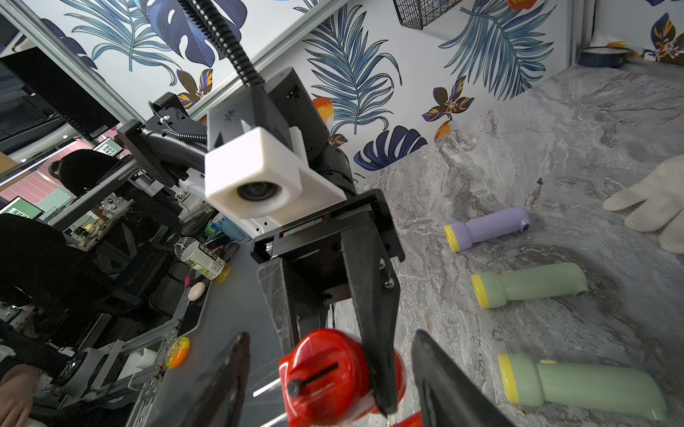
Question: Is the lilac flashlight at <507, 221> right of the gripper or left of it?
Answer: Right, no doubt.

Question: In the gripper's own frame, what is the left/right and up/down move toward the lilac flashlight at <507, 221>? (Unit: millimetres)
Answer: Move the gripper 282 mm to the right and 102 mm down.

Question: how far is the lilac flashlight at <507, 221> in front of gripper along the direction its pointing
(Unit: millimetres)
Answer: 278 mm in the pointing direction.

